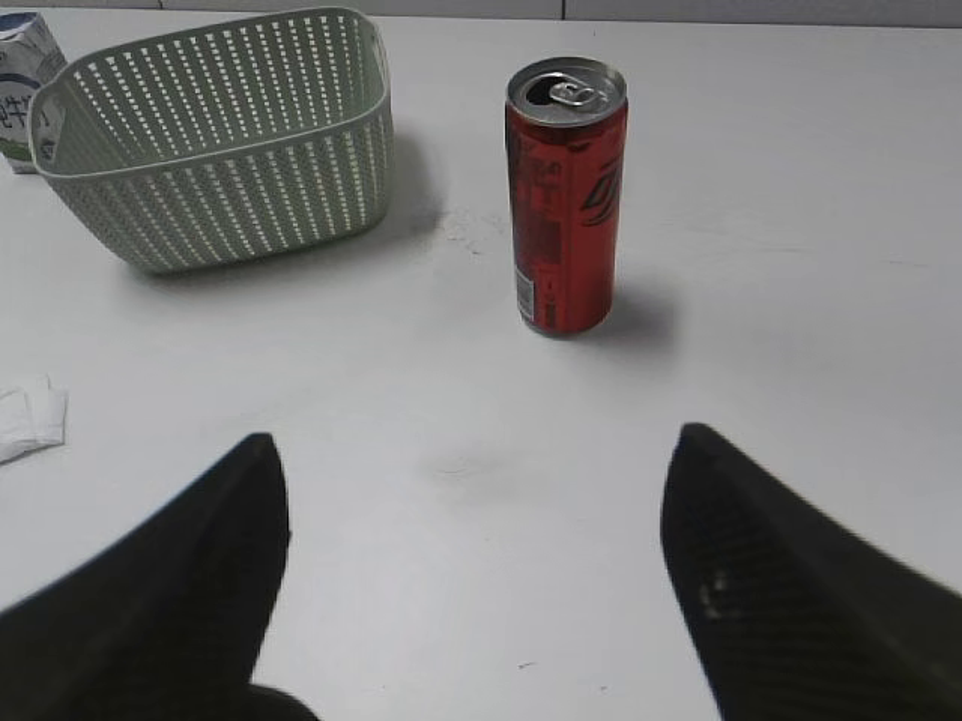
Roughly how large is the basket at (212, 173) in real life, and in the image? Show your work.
Real size ≈ 18.1 cm
Opposite edges: (47, 180), (390, 108)
Size in the image = √((390 - 47)² + (180 - 108)²) = 350 px
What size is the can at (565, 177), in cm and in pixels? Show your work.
Real size ≈ 14.0 cm
Opposite edges: (565, 57), (565, 334)
Size in the image = 334 - 57 = 277 px
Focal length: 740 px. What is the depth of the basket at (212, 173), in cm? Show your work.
Depth = focal length × real size / size in the image = 740 × 18.1 / 350 = 38.3 cm
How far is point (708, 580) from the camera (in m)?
0.104
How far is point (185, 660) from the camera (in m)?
0.081
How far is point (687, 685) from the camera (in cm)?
28.4
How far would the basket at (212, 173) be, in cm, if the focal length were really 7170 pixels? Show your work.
Depth = focal length × real size / size in the image = 7170 × 18.1 / 350 = 370.8 cm
